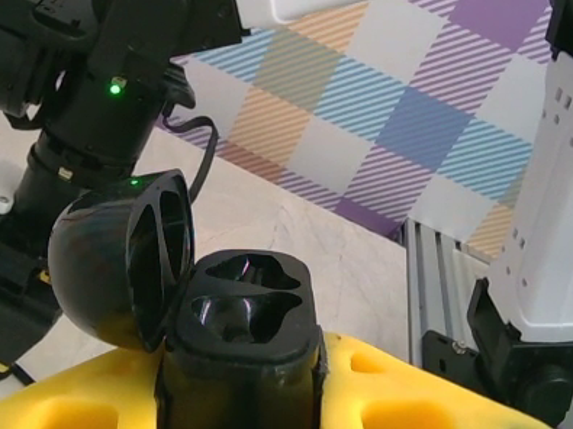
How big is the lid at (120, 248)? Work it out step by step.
Actual size ≈ 2.3 cm
Edge pixels: (120, 181), (120, 345)
Size in the image = 345 − 181 = 164 px
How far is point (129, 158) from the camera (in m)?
0.310
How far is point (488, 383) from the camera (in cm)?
44.1
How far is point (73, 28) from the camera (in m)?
0.274
